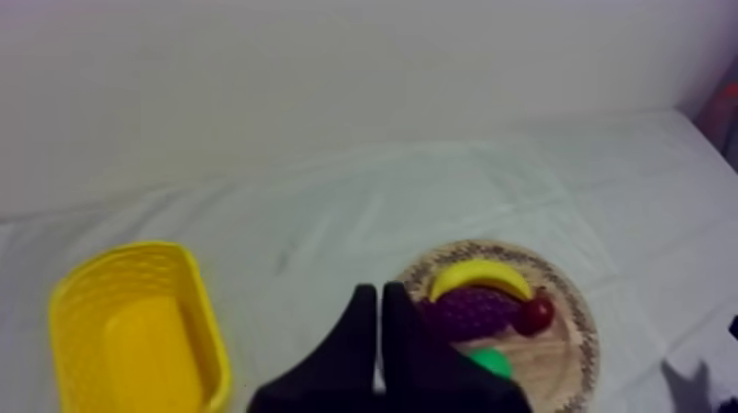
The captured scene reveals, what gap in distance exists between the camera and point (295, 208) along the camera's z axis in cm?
64.9

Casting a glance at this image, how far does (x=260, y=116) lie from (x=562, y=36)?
0.58m

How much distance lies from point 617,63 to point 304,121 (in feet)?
2.40

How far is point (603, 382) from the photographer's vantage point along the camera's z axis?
0.51 meters

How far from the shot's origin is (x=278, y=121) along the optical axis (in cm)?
64.4

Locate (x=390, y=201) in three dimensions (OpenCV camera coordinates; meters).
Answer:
(0.034, -0.013, 0.679)

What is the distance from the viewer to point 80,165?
550 mm

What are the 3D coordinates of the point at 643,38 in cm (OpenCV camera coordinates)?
(64.8, -40.4, 79.0)

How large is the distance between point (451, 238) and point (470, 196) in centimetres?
10.3

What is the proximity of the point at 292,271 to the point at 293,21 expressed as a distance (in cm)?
34.6

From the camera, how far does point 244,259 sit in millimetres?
579

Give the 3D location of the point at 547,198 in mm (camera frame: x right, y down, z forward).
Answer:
(328, -21, 732)

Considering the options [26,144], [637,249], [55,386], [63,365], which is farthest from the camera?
[637,249]

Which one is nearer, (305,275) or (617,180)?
(305,275)

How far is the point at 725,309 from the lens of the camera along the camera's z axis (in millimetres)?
616

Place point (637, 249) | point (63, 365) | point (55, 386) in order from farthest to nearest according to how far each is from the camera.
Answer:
1. point (637, 249)
2. point (55, 386)
3. point (63, 365)

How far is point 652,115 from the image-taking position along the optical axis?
3.347 feet

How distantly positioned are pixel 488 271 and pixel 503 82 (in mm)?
380

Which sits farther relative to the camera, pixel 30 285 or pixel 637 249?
pixel 637 249

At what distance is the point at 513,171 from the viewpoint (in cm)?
76.3

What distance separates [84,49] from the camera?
0.44 m

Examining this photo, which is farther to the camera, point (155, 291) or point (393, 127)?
point (393, 127)

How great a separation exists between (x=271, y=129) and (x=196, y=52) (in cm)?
18.1
